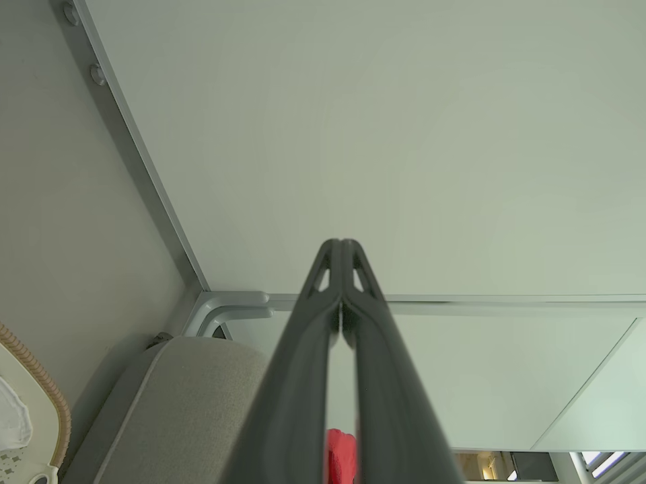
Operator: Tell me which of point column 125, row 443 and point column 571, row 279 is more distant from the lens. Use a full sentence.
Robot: Looking at point column 125, row 443 and point column 571, row 279, the one further back is point column 571, row 279.
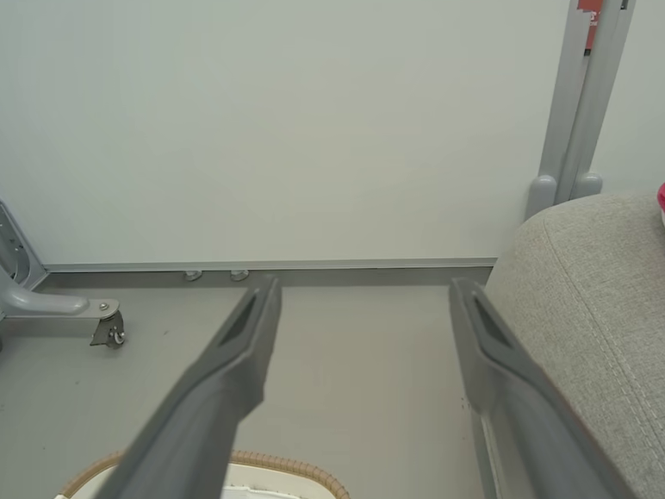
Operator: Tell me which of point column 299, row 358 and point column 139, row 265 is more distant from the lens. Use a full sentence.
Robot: Looking at point column 299, row 358 and point column 139, row 265, the one further back is point column 139, row 265.
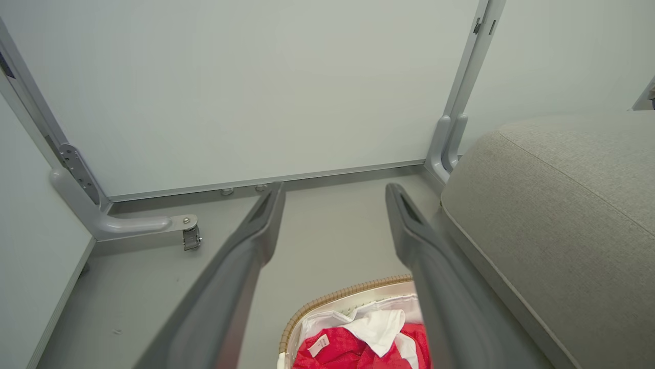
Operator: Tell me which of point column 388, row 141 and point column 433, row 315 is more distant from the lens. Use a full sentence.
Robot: Looking at point column 388, row 141 and point column 433, row 315, the one further back is point column 388, row 141.
